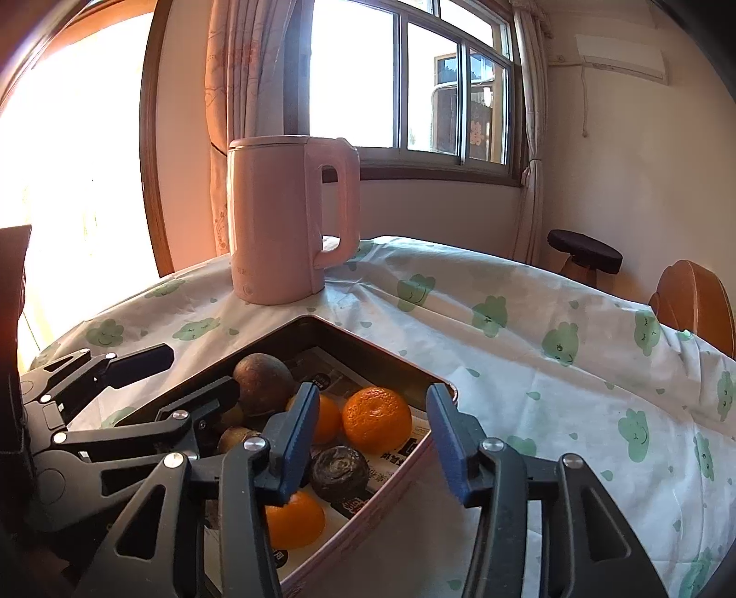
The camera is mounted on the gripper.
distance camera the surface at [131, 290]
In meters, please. The surface at [131, 290] sits about 0.789 m away.
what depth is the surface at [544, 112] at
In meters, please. I'd say 1.406 m.
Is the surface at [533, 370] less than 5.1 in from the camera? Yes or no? No
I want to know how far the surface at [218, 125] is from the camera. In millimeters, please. Its depth is about 649 mm.
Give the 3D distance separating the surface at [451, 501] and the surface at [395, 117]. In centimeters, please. Approximately 150.9 cm.
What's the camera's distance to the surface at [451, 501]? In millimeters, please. Approximately 145 mm.
